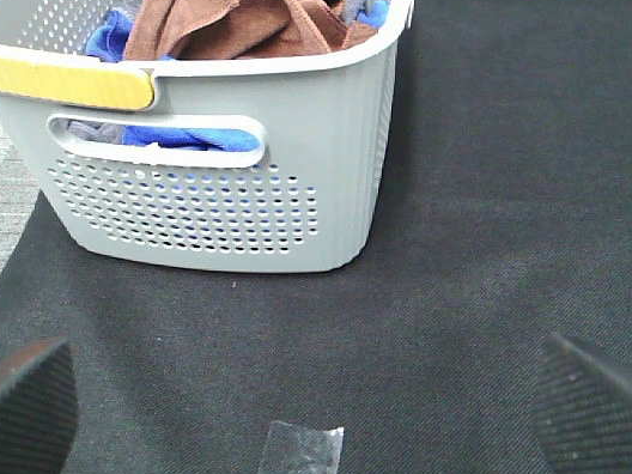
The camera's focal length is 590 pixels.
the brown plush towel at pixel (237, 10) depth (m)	0.449
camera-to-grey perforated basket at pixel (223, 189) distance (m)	0.352
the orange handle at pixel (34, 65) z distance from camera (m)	0.287
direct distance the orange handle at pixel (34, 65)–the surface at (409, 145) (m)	0.313
